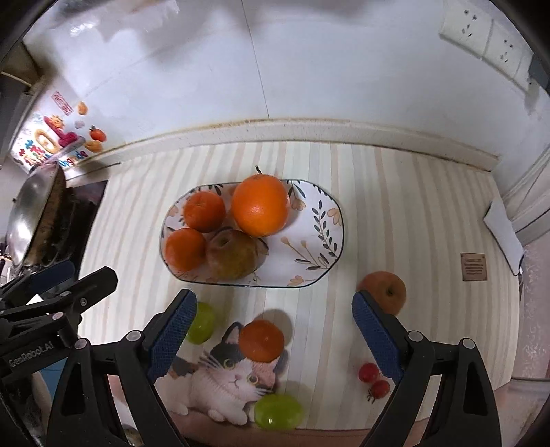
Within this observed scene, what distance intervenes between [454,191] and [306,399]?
432 millimetres

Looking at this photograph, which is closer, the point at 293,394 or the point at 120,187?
the point at 293,394

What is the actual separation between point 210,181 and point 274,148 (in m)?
0.133

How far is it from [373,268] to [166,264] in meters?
0.299

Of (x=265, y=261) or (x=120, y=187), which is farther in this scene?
(x=120, y=187)

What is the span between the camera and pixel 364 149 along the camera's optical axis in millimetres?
348

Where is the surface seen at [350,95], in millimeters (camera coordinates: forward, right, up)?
(272, 122, 220)

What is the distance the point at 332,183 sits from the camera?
330 mm

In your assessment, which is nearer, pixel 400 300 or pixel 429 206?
pixel 400 300

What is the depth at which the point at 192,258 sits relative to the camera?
10.16 inches

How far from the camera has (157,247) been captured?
333 mm

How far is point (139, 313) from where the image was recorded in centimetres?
29.2

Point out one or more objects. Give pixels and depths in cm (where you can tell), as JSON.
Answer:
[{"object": "leaf-patterned plate", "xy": [309, 234], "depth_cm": 29.5}, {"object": "brownish apple", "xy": [232, 254], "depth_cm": 24.1}, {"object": "tangerine", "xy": [262, 340], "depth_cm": 21.2}, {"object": "green fruit", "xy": [201, 323], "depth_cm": 23.7}, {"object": "reddish apple", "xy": [383, 292], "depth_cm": 20.2}, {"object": "socket", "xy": [481, 31]}]

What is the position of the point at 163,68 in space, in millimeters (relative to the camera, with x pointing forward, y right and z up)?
(233, -180, 269)

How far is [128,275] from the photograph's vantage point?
12.64 inches

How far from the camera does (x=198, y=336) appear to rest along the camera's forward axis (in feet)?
0.765

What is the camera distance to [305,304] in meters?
0.268

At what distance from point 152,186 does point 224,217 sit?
0.717 feet
